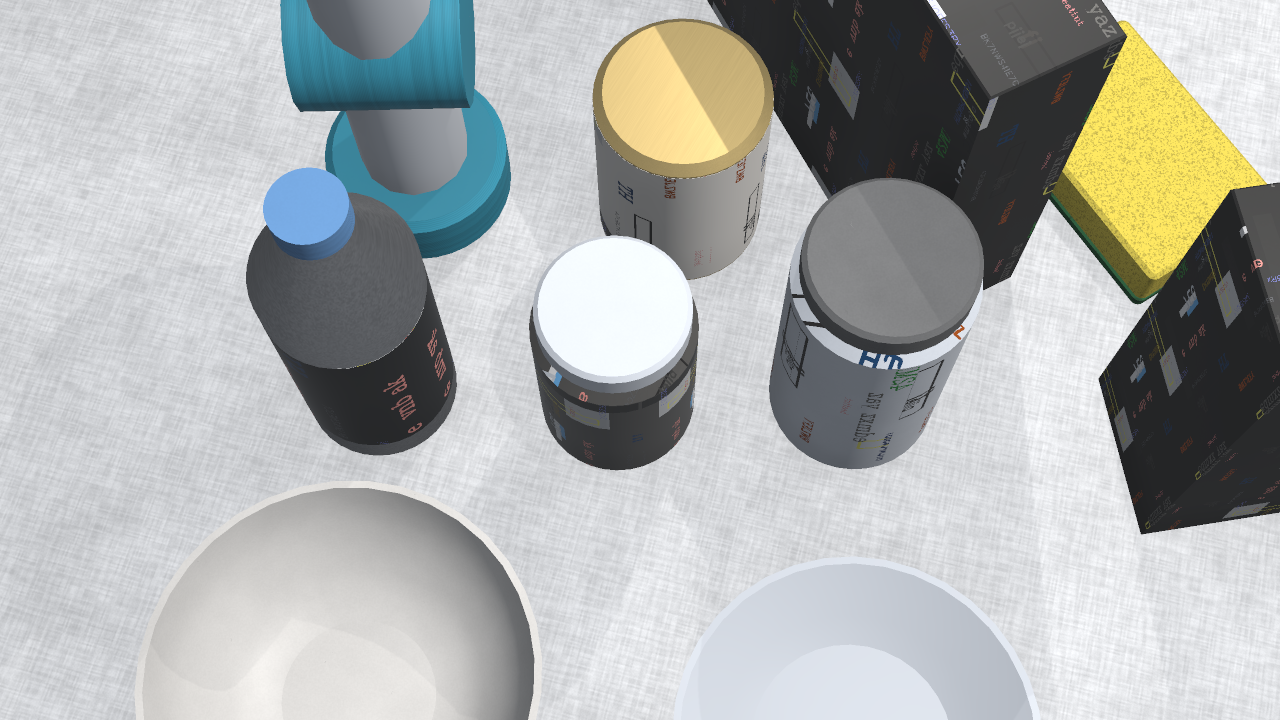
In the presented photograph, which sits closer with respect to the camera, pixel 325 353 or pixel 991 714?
pixel 325 353

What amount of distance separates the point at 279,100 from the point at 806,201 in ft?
0.841

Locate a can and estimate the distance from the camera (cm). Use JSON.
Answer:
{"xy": [683, 141], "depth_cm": 68.1}

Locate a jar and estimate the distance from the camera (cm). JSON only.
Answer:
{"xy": [873, 320], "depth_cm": 61.1}

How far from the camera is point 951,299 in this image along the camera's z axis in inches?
24.15

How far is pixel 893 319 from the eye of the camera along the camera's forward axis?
61.1cm

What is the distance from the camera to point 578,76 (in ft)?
2.684

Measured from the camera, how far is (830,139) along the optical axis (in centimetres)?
75.1

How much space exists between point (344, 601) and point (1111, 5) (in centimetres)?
46.3

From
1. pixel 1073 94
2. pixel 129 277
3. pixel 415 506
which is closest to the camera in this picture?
pixel 1073 94

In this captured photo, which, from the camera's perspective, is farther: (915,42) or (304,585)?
(304,585)

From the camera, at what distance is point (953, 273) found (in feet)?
2.025

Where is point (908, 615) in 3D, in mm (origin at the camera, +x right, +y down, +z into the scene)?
(112, 106, 708)

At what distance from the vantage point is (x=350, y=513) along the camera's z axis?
703mm

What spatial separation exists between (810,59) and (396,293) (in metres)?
0.217

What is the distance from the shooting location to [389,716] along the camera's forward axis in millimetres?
705

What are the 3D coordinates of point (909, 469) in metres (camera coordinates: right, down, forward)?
(0.118, 0.048, 0.746)

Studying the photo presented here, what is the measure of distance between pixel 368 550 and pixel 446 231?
0.483 feet

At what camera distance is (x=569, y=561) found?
0.732m
